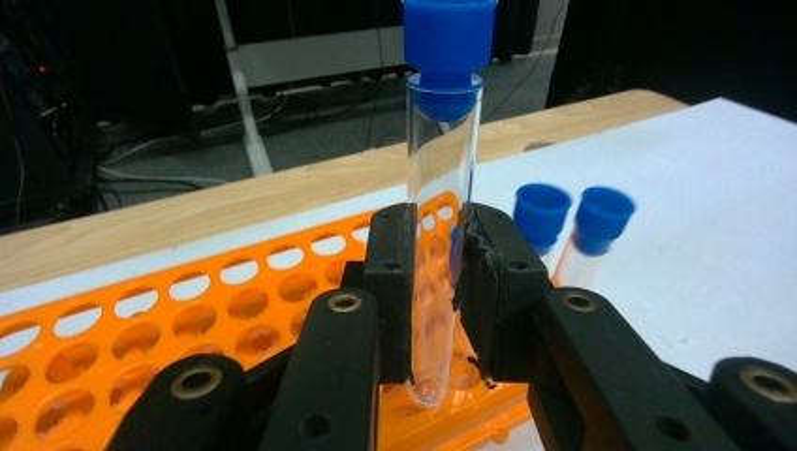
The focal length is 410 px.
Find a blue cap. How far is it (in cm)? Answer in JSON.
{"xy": [608, 207], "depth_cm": 12.9}
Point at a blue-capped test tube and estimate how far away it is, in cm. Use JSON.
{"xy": [446, 23], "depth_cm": 5.6}
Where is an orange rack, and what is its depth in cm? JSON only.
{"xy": [89, 344], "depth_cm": 16.5}
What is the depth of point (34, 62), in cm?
144.7
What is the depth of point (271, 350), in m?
0.167
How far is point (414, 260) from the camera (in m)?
0.081
